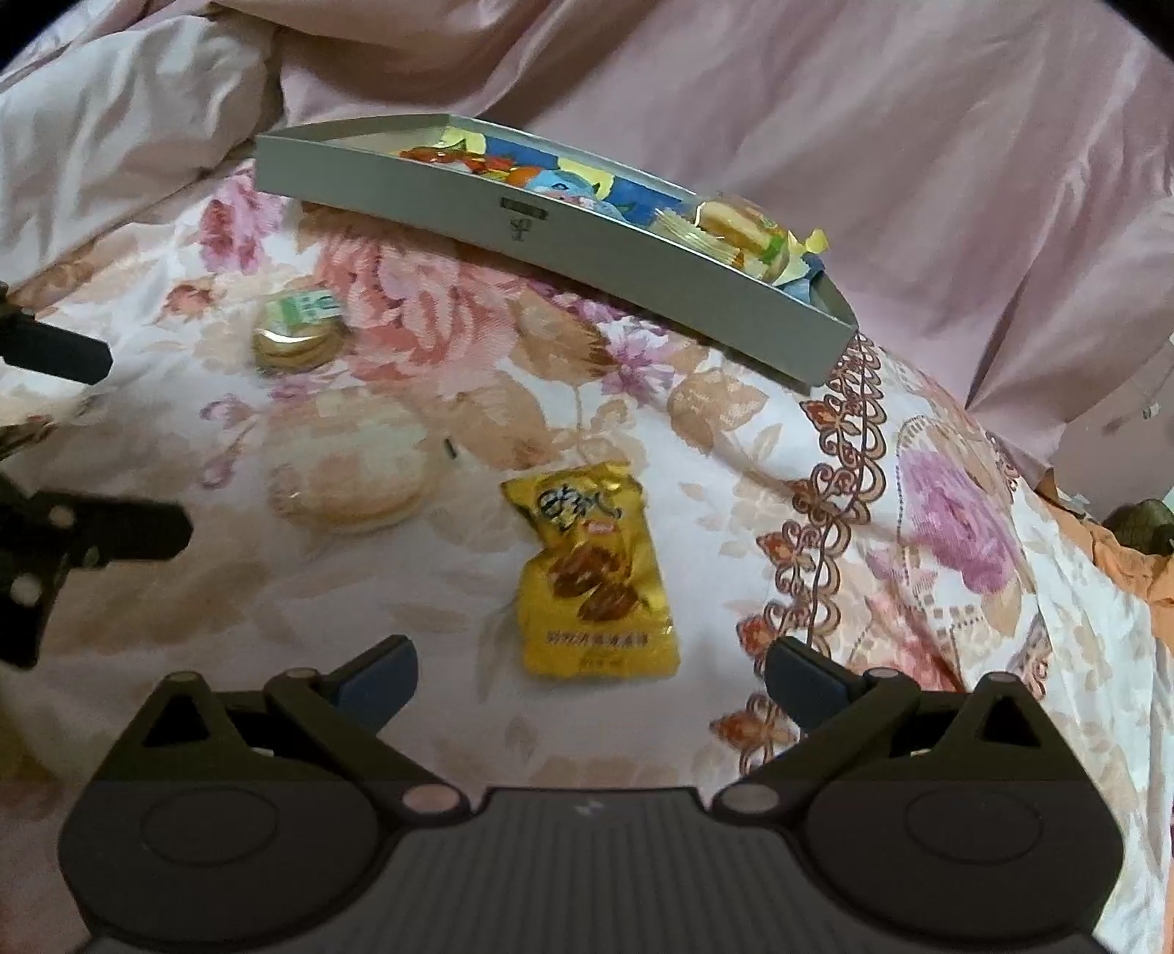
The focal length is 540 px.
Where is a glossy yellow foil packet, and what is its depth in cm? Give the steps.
Location: (593, 604)
Edge pixels: (520, 584), (657, 567)
Size in pixels = √((657 - 520)² + (584 - 567)²) = 138 px
Real size ≈ 5.8 cm
Depth = focal length × real size / size in pixels = 540 × 5.8 / 138 = 22.7 cm
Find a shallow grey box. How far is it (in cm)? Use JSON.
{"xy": [344, 164], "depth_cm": 22.0}
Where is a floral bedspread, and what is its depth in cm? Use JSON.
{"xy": [853, 518], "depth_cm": 25.4}
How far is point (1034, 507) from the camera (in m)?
0.357
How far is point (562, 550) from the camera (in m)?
0.219
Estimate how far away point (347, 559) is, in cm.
19.7
